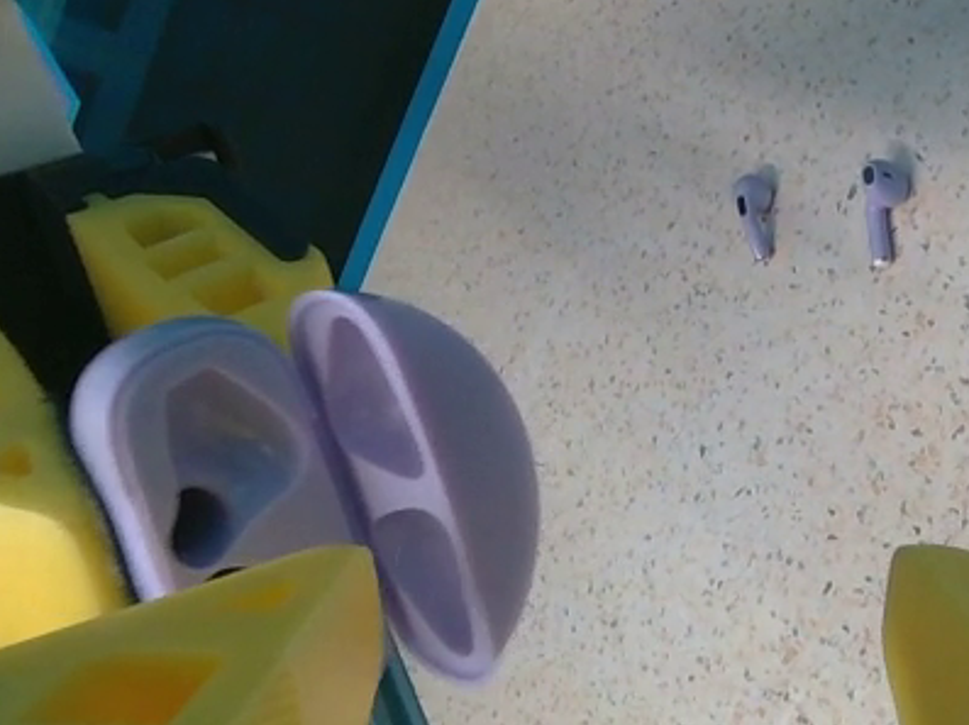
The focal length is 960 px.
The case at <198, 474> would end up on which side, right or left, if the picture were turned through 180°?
right
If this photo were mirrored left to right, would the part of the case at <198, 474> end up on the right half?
yes
